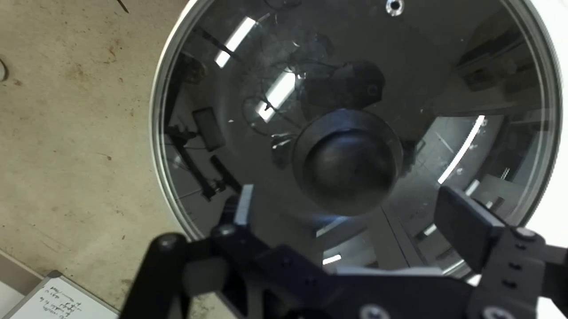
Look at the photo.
From the viewpoint, the surface at (x=94, y=187) is farther than the surface at (x=178, y=133) by approximately 38.6 inches.
The vector from the surface at (x=23, y=114) to the surface at (x=437, y=217) has a length of 55.8 inches.
From the look of it, the surface at (x=196, y=269) is 4.2 inches from the camera.
The distance from the camera to the surface at (x=187, y=36) is 8.0 inches.
The camera sees the surface at (x=84, y=278) at a depth of 52.7 inches.
Measured from the camera, the surface at (x=437, y=217) is 6.3 inches away.
Relative to the camera, the surface at (x=23, y=114) sits at a depth of 45.2 inches.
